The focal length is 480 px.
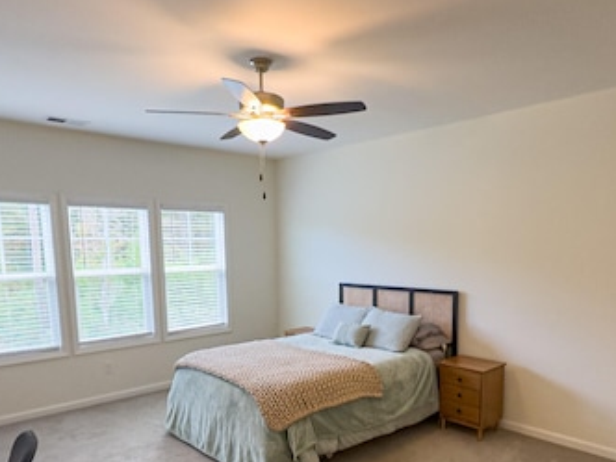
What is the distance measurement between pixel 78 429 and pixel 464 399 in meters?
3.29

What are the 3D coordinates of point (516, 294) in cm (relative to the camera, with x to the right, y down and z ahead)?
(172, 53, 381)

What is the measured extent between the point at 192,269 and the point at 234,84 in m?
3.30

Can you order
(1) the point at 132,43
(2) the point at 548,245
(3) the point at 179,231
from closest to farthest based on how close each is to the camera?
1. (1) the point at 132,43
2. (2) the point at 548,245
3. (3) the point at 179,231

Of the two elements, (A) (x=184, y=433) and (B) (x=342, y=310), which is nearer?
(A) (x=184, y=433)

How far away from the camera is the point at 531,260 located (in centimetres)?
373

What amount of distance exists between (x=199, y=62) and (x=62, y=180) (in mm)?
2446

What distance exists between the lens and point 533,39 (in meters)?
2.61

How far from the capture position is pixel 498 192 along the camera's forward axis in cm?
399

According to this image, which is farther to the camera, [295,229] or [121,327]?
[295,229]

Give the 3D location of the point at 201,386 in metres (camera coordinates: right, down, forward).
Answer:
(-0.81, 1.21, 3.60)

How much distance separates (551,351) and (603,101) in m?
1.85

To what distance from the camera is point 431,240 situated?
4.48 m

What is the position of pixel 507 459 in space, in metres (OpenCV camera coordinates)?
(1.47, 1.68, 3.23)

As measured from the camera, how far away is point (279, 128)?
289 cm

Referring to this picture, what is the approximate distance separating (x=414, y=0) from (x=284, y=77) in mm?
1203

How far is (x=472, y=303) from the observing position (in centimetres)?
413

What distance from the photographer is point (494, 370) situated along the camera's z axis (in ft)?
12.1

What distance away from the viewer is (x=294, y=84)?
11.3 ft

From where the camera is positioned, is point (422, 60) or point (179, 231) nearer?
point (422, 60)

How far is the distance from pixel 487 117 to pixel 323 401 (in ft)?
8.77

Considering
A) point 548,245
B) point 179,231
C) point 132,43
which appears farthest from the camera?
point 179,231

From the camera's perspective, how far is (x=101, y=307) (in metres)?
4.96
